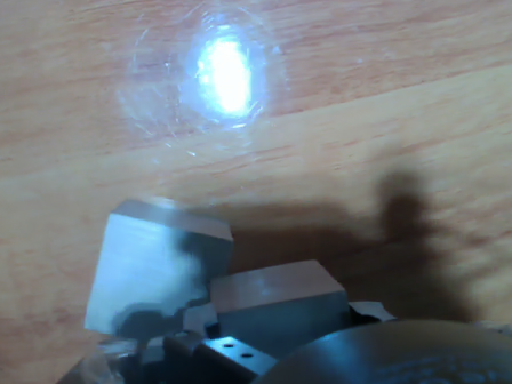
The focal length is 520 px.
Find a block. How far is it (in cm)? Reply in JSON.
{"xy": [280, 304], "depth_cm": 16.5}
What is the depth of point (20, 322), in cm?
30.7
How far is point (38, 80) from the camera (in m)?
0.29
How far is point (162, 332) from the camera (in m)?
0.24
